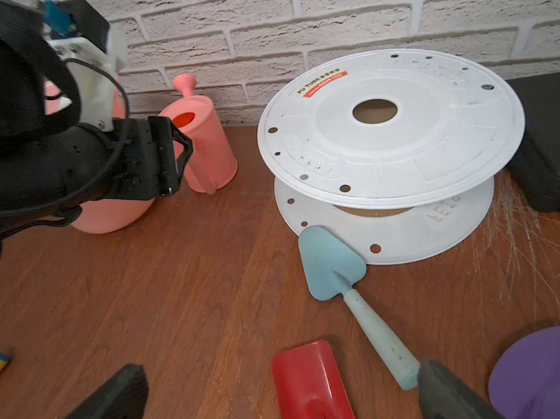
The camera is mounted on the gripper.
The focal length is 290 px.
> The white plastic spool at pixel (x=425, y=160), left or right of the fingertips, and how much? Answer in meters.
Probably 0.142 m to the right.
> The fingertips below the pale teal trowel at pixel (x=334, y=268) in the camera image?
Yes.
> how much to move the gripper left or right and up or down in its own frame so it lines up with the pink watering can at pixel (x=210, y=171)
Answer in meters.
Shift 0.123 m to the left and 0.055 m down.
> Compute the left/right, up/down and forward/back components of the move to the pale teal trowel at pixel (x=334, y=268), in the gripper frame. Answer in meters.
The fingertips will meet the pale teal trowel at pixel (x=334, y=268) after a gripper-frame move of 0.059 m to the right, 0.116 m down and 0.220 m forward.
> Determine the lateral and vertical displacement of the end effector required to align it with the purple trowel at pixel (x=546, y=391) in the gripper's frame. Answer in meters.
To line the gripper up with the purple trowel at pixel (x=546, y=391) in its own frame, it should move 0.220 m to the right and 0.141 m down.
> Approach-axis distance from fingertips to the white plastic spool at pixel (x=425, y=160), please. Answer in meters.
Around 0.225 m forward.
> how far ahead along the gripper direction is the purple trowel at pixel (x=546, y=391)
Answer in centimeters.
That'd be 9.2 cm.
